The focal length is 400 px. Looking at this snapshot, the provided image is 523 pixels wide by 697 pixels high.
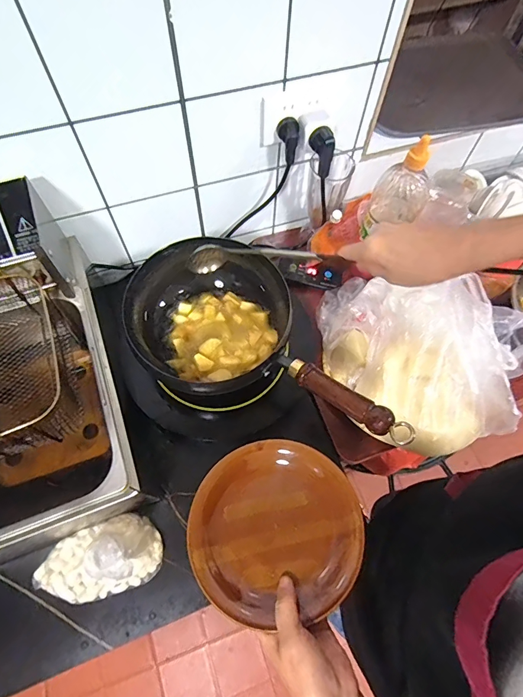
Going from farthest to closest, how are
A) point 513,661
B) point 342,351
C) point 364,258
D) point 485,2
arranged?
point 485,2, point 342,351, point 364,258, point 513,661

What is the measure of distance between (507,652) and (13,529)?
484 mm

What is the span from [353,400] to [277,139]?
0.44m

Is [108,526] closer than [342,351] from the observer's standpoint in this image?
Yes

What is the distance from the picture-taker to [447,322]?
59.3 centimetres

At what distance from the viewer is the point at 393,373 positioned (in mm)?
621

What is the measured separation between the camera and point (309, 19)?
0.59 meters

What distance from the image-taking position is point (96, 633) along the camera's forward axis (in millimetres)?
566

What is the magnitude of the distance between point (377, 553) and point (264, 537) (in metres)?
0.18

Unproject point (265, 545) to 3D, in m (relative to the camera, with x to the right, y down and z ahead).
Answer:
(0.004, 0.219, 0.440)

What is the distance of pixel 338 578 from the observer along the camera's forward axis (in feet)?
1.32

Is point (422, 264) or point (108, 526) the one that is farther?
point (108, 526)

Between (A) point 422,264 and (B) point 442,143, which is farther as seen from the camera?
(B) point 442,143

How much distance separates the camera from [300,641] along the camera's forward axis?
1.179 ft

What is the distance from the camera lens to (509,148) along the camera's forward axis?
0.92 meters

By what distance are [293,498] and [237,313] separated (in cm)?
31.8

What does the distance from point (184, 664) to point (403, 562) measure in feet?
3.26

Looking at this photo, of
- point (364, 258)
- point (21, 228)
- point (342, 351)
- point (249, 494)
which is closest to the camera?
point (364, 258)

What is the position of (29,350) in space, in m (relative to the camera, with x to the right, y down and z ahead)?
(-0.360, 0.003, 0.615)

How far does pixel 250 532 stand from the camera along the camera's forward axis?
0.45 m

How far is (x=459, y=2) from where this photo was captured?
1892 millimetres

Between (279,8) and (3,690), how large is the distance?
0.99 meters

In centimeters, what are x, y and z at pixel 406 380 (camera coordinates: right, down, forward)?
(22.7, 5.1, 62.3)
